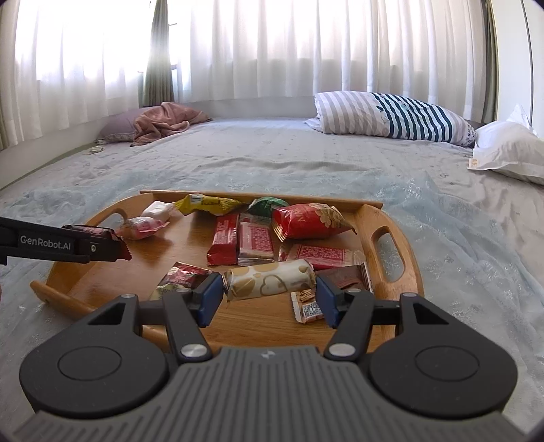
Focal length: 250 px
Input: From the viewpoint of this shot, is the red puffed bag @ <306, 221> under 17 centimetres away? Write 1 for yes and 0 for no.
Output: 0
Input: how much deeper in the frame is the spot at <246, 342> than the spot at <374, 362>
Roughly is fine. Spell it out.
Output: Eleven centimetres.
Input: From the camera's viewpoint, is the spot at <329, 129> closer in than the spot at <170, 119>? Write 1 for yes and 0 for no.
Output: 1
Input: Not the pixel distance, the real one: how far is the red puffed bag @ <306, 221> from the spot at <394, 289>? Roughly is fine. Spell it out.
Output: Eleven centimetres.
Input: I need to know which of the spot at <292, 399> and the spot at <394, 289> is farther from the camera.
Output: The spot at <394, 289>.
Input: What distance is the spot at <375, 63> from the camera at? Roughly is fine. Spell it out.
Output: One hundred twenty-four centimetres.
